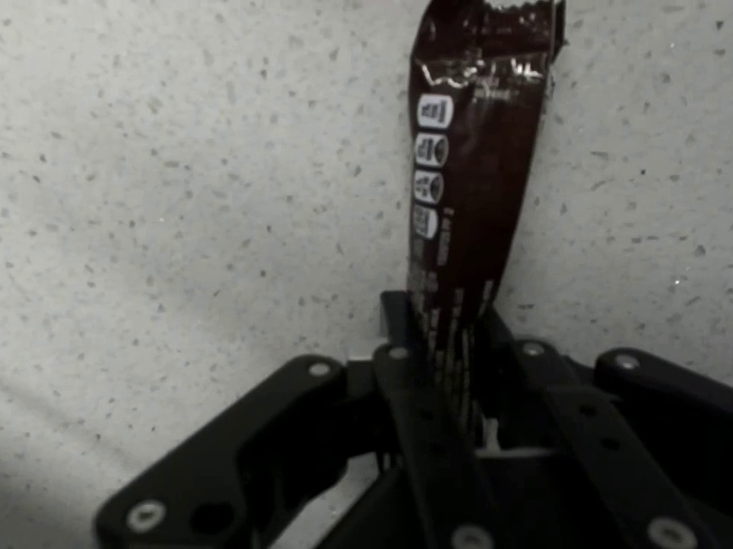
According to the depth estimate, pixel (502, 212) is 13.3 cm from the camera.
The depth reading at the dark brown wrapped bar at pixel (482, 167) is 12.8 cm.
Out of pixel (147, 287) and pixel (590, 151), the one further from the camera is pixel (147, 287).
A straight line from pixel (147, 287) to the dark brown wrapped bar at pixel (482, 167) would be 11.4 cm long.
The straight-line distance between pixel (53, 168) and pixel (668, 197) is 17.7 cm.
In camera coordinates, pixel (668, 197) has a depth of 15.7 cm.
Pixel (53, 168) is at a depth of 16.3 cm.
